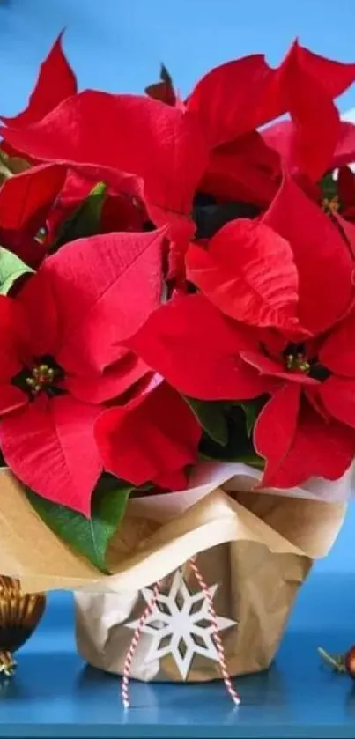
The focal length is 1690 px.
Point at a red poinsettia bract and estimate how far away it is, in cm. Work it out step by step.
Pixel: (150, 437)
Edge pixels: (104, 465), (191, 412)
Size in pixels = √((191 − 104)² + (465 − 412)²) = 102 px
True size ≈ 6.2 cm
Depth = focal length × true size ÷ size in pixels = 1690 × 6.2 ÷ 102 = 102.7 cm
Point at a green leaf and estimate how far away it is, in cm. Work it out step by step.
Pixel: (85, 528)
Edge pixels: (47, 525), (123, 514)
Size in pixels = √((123 − 47)² + (525 − 514)²) = 77 px
True size ≈ 4.7 cm
Depth = focal length × true size ÷ size in pixels = 1690 × 4.7 ÷ 77 = 103.2 cm
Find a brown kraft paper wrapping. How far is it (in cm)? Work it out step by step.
Pixel: (234, 572)
Edge pixels: (89, 662), (343, 506)
Size in pixels = √((343 − 89)² + (662 − 506)²) = 298 px
True size ≈ 19.3 cm
Depth = focal length × true size ÷ size in pixels = 1690 × 19.3 ÷ 298 = 109.5 cm
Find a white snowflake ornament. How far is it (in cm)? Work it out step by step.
Pixel: (181, 624)
Edge pixels: (176, 570), (186, 678)
Size in pixels = √((186 − 176)² + (678 − 570)²) = 108 px
True size ≈ 6.9 cm
Depth = focal length × true size ÷ size in pixels = 1690 × 6.9 ÷ 108 = 108.0 cm
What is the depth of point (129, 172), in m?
1.06
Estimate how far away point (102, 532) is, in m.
1.03
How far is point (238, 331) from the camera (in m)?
1.02
